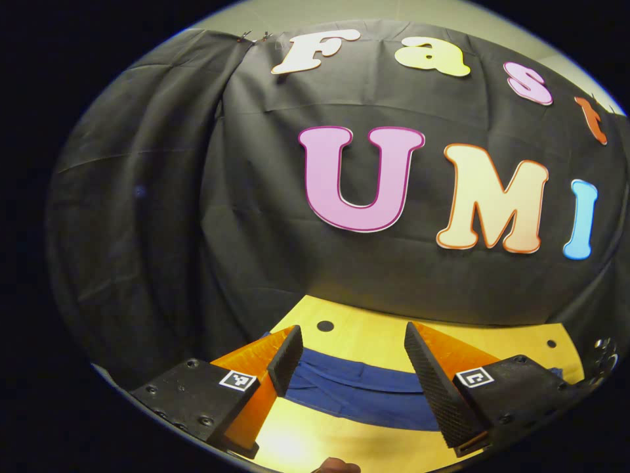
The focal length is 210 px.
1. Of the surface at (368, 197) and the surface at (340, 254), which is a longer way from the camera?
surface at (340, 254)
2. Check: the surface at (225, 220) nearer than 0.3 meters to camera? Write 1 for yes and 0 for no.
0
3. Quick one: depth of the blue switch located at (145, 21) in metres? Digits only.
Not visible.
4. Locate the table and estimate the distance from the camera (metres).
(366, 339), 0.505 meters
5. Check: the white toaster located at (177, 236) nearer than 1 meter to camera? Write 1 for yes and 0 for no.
Not in view.
